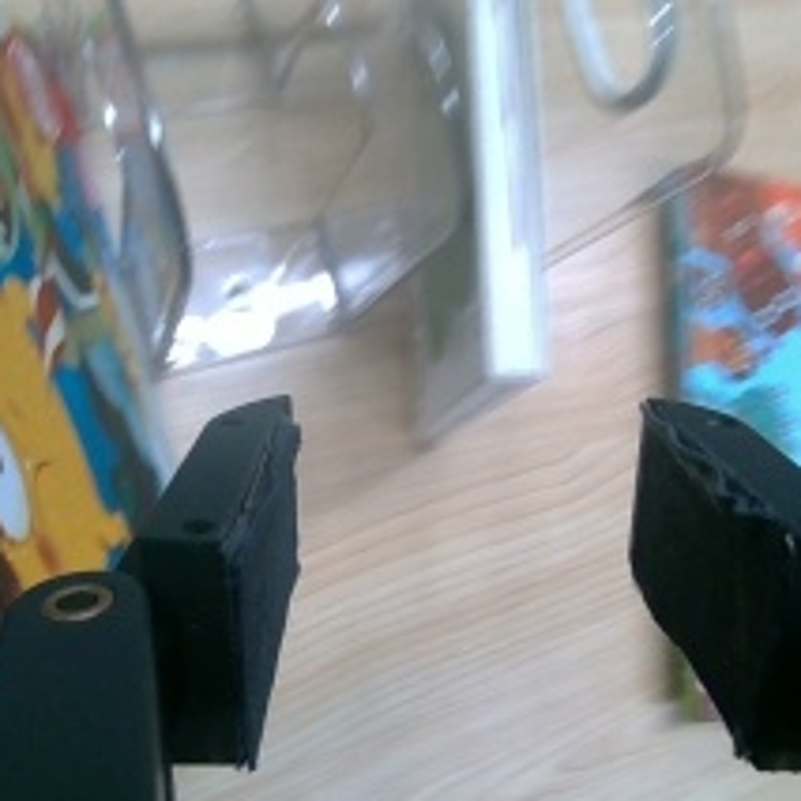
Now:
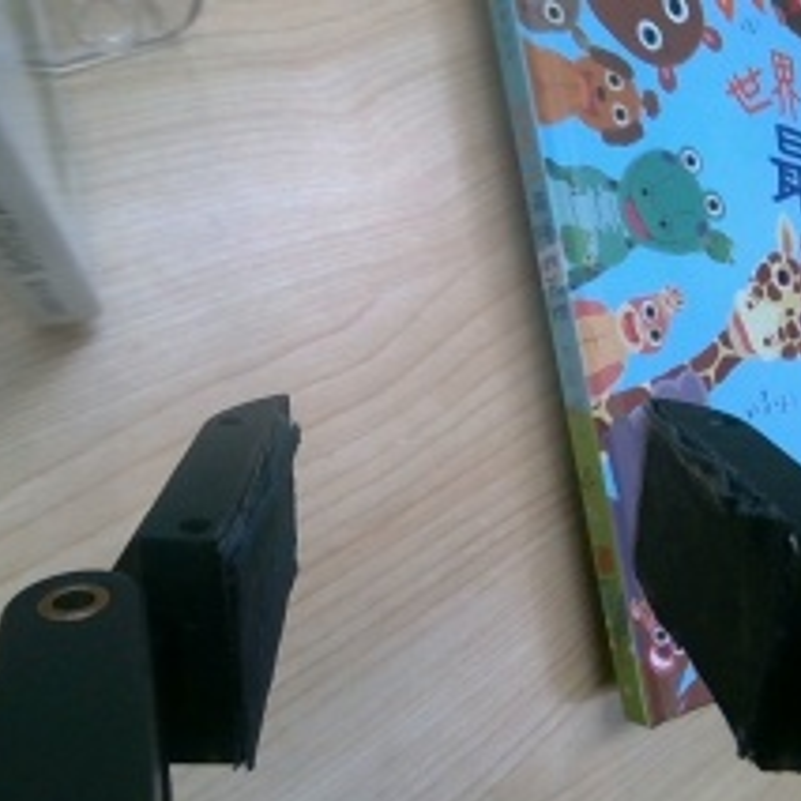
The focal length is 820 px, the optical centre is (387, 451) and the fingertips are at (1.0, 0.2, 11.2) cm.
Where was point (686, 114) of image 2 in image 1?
[780, 366]
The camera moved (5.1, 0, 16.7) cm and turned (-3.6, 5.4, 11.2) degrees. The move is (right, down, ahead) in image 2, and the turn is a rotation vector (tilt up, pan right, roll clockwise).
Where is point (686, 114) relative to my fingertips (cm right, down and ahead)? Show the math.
In image 1: (780, 366)
Lens distortion: small
Corrected for the turn = (780, 366) rotated by (3.6, -5.4, -11.2) degrees = (665, 252)
Shift in y = 252 - 114 = 138 px
Pixels from centre = 252 - 451 = -199 px
Depth = (focal length * move down - pixels from centre * move ahead) / shift = (820 * 0 - (-199) * 16.7) / 138 = (0 - (-3323.3)) / 138 = 3323.3 / 138 = 24.1 cm
Right of the camera = (x - centre x) * depth / focal length = (686 - 387) * 24.1 / 820 = 8.8 cm
Down from the camera = (y - centre y) * depth / focal length = (114 - 451) * 24.1 / 820 = -9.9 cm
Offset = (right, down, depth) - fingertips = (8.8, -9.9, 24.1) - (1.0, 0.2, 11.2) = (7.8, -10.1, 12.9) cm
Between the fingers? no
